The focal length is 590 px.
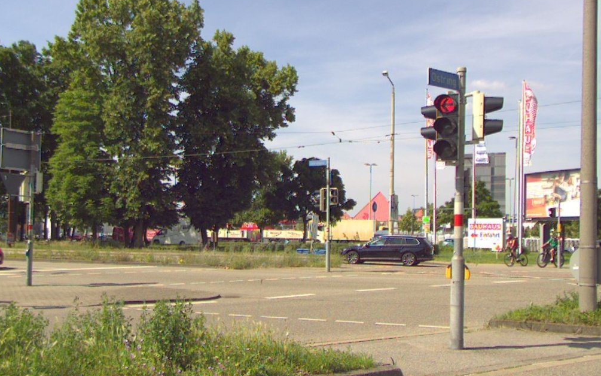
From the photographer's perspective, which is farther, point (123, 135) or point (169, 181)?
point (169, 181)

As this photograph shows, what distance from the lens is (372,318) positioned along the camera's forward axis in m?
10.0

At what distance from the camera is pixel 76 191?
46.4 meters

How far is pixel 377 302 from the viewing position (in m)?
12.2

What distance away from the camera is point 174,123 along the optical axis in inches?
2070

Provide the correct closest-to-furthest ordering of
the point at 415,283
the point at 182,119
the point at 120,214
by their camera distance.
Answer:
the point at 415,283, the point at 120,214, the point at 182,119

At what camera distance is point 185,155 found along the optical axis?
52873 millimetres

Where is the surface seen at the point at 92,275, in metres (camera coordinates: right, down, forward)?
(-6.59, 2.66, 17.90)

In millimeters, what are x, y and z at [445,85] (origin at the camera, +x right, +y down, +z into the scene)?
(1793, -1232, 7834)

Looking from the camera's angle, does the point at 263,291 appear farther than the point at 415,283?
No

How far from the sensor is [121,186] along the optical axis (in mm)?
46567

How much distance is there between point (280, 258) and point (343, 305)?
566 inches

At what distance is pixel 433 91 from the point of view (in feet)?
25.6

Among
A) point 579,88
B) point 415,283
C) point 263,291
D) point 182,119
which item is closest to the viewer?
point 579,88

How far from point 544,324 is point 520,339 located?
1411 mm

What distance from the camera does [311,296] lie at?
1354cm

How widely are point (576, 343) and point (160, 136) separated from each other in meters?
39.8

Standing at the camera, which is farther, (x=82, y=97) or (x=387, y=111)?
(x=82, y=97)

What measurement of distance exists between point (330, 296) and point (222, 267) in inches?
374

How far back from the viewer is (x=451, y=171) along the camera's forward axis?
7.87 meters

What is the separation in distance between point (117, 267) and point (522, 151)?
3761cm

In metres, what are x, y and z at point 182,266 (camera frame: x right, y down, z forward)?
(-4.59, 2.90, 22.41)

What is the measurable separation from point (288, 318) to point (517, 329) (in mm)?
3454
